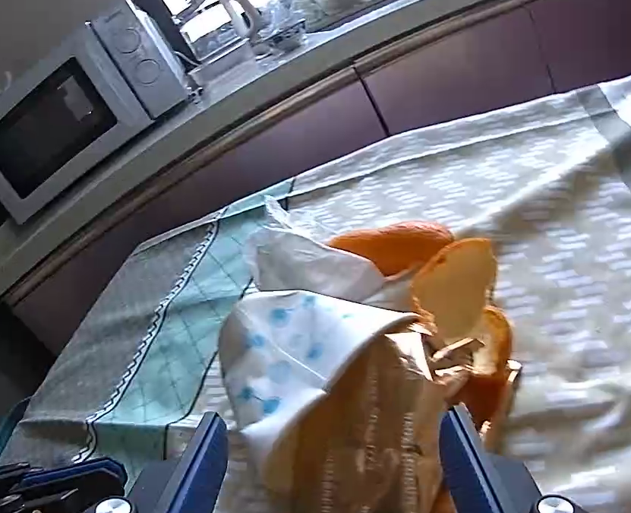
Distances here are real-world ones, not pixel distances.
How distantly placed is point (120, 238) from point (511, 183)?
60.6 cm

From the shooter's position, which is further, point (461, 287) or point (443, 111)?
point (443, 111)

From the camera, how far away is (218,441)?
11.1 centimetres

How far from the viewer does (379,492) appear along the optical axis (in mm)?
130

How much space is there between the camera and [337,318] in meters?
0.192

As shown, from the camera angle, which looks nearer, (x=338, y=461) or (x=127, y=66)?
(x=338, y=461)

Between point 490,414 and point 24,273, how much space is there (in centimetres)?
77.1

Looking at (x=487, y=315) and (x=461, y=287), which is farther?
(x=461, y=287)

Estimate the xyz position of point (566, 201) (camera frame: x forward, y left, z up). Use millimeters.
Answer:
(242, -144, 35)

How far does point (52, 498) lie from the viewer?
14.8 centimetres

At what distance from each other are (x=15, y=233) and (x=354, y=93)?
2.406 ft

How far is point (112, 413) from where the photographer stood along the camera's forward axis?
0.293 meters

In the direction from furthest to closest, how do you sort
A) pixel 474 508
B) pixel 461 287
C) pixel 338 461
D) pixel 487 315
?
pixel 461 287
pixel 487 315
pixel 338 461
pixel 474 508

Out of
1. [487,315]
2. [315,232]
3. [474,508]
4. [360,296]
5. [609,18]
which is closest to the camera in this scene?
[474,508]

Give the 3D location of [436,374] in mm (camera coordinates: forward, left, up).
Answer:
(156, -42, -41)

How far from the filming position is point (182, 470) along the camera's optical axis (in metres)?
0.091

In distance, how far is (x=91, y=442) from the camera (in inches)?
11.20

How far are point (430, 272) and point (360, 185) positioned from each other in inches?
7.23

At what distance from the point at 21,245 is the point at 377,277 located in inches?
26.45

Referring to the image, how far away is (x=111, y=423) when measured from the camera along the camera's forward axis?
0.896ft

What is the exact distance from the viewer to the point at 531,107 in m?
0.346

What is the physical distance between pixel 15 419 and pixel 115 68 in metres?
0.617

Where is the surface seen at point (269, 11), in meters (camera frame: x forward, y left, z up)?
(1.079, 0.121, 0.631)
